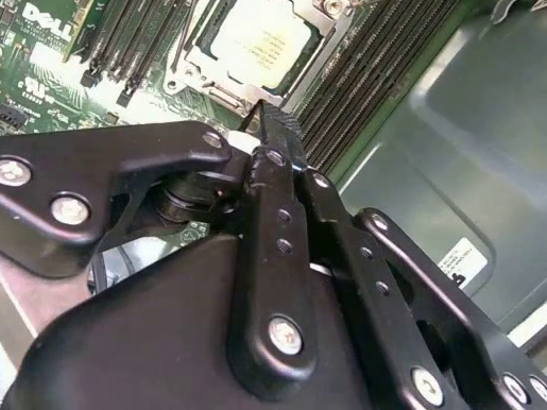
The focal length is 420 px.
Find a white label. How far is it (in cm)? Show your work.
Pixel: (463, 261)
Edges: (451, 251), (476, 275)
Size in the image = sqrt((476 - 451)**2 + (275 - 251)**2) = 35 px
Real size ~ 1.4 cm
Depth = focal length * real size / size in the image = 420 * 1.4 / 35 = 16.8 cm
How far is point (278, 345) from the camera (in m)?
0.063
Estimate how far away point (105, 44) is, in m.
0.224
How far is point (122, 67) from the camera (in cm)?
22.9
